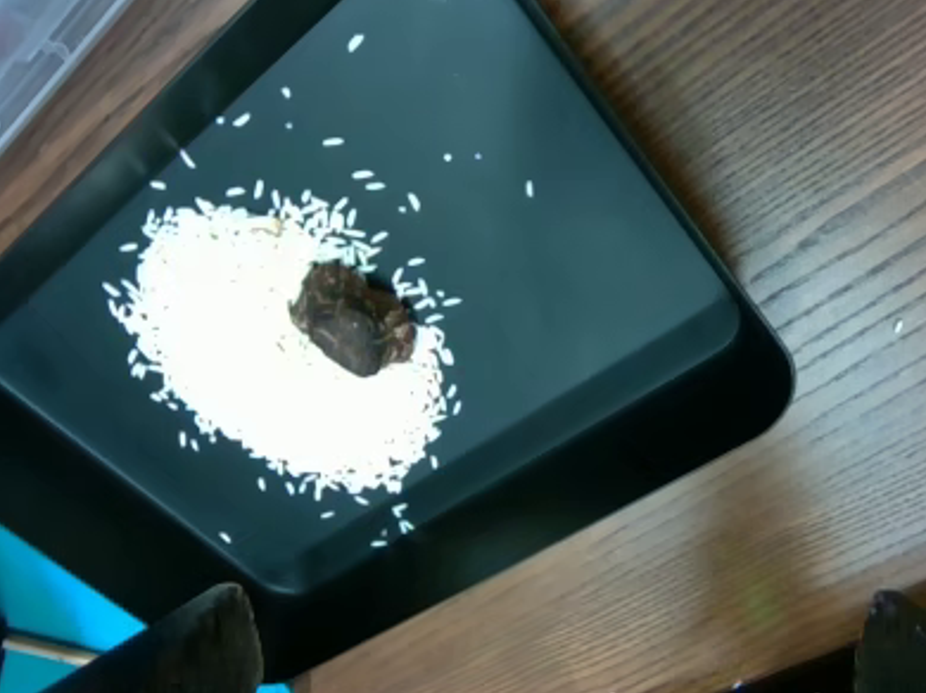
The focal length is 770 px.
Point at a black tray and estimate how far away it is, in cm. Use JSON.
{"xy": [620, 371], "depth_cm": 28.5}
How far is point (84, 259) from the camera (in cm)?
27.0
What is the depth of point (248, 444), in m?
0.31
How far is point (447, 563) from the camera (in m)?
0.31
